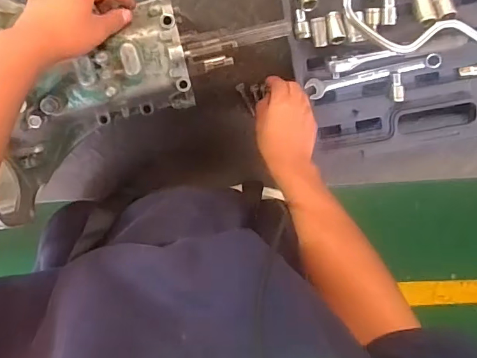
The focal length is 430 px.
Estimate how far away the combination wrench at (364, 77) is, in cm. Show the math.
Edge pixels: (305, 92), (441, 63)
Real span across the line of sight ≈ 19.8 cm
Span in pixels = √((441 − 305)² + (92 − 63)²) = 139 px
Depth = focal length × real span / span in pixels = 430 × 19.8 / 139 = 61.3 cm
